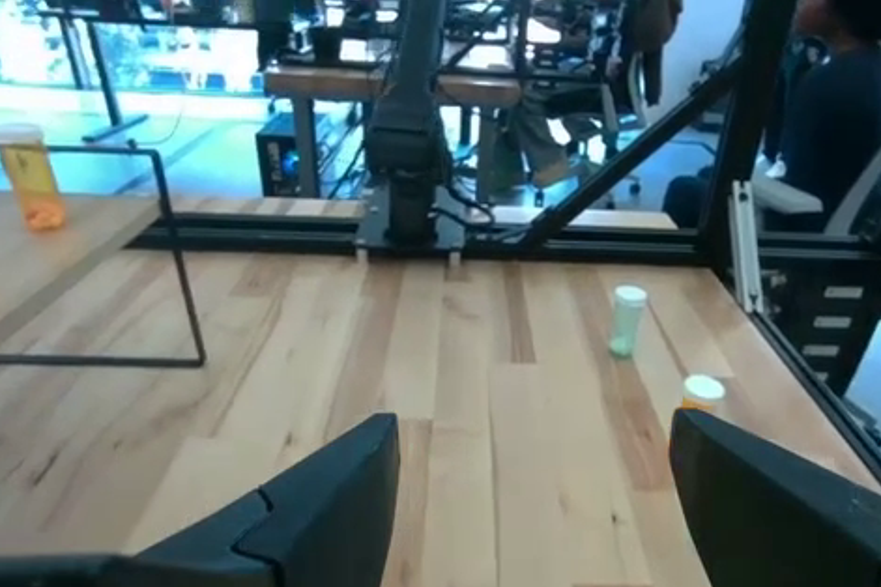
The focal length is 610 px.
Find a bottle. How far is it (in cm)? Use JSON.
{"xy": [17, 139], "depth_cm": 34.8}
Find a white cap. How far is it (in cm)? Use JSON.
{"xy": [629, 296], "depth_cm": 54.0}
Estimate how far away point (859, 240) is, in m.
0.785
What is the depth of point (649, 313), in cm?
63.6
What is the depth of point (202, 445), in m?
0.431
